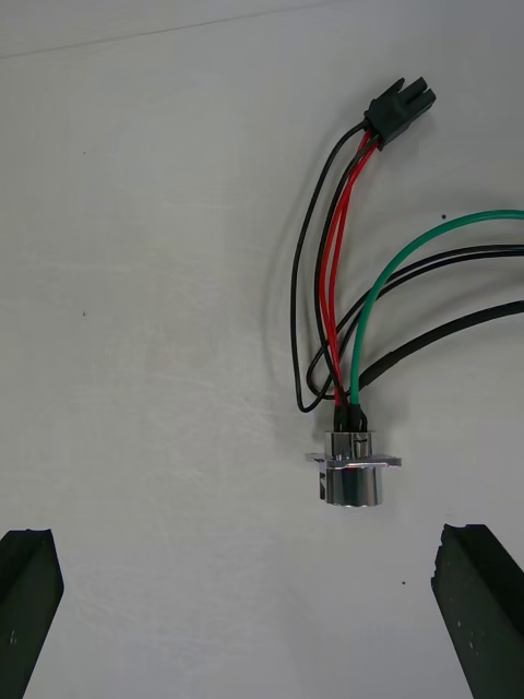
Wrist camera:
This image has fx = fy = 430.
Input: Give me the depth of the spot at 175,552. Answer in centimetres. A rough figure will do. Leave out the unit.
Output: 21
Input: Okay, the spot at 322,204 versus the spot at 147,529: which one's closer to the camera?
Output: spot at 322,204
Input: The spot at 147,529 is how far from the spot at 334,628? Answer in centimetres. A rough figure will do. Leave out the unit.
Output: 10
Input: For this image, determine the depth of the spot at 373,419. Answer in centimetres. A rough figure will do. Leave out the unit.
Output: 19
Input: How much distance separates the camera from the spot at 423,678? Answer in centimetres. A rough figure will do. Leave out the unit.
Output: 21
